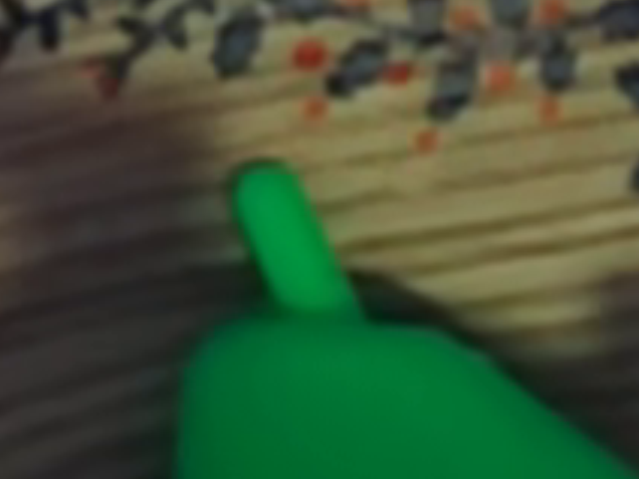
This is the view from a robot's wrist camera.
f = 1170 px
| point <628, 251> ↔ point <510, 140> distance (metres) | 0.02 |
| depth to point <595, 308> (metres) | 0.15 |
| point <628, 251> z distance from camera (metres) | 0.15 |
| distance camera to point <384, 248> (metres) | 0.15 |
| point <336, 134> camera range (metres) | 0.14 |
| point <462, 103> distance from lens (metres) | 0.14 |
| point-to-point distance point <58, 215>–point <462, 103> (metres) | 0.05 |
